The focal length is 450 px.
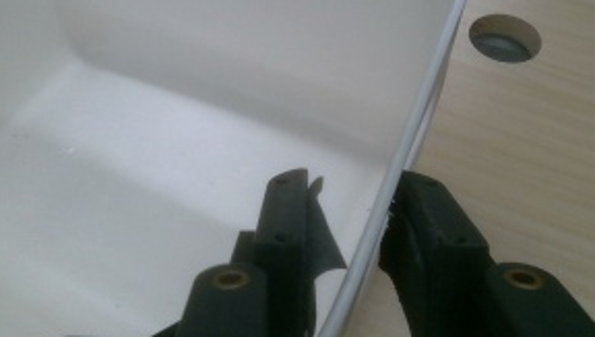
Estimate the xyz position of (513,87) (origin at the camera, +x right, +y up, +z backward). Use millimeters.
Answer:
(140, 52, -287)

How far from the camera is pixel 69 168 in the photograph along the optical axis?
0.26m

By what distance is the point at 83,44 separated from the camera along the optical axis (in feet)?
0.96

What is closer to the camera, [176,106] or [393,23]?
[393,23]

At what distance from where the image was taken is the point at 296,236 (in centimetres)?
7.7

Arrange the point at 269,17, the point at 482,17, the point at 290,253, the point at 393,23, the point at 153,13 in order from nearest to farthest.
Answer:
the point at 290,253
the point at 393,23
the point at 269,17
the point at 153,13
the point at 482,17

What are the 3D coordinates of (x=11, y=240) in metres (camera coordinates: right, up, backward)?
(-0.152, -0.039, -0.242)

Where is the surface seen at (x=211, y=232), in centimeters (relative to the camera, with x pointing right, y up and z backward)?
(-4.5, -3.4, -23.9)

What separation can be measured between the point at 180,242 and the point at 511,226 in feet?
0.58

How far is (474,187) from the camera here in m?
0.25

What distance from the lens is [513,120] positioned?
273 mm

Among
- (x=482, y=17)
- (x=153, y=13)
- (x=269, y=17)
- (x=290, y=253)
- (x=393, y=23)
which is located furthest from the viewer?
(x=482, y=17)

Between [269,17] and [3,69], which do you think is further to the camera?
[3,69]

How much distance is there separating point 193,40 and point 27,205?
0.13 m

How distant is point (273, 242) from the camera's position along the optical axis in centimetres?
7.5

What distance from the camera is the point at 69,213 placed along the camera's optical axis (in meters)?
0.25

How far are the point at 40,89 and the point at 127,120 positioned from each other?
61 millimetres

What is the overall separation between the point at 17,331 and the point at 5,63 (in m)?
0.15

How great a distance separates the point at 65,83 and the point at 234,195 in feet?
0.47

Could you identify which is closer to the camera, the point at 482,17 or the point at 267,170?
the point at 267,170

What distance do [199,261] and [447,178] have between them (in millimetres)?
144

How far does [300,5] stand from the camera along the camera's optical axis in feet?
0.74

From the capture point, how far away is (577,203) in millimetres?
241
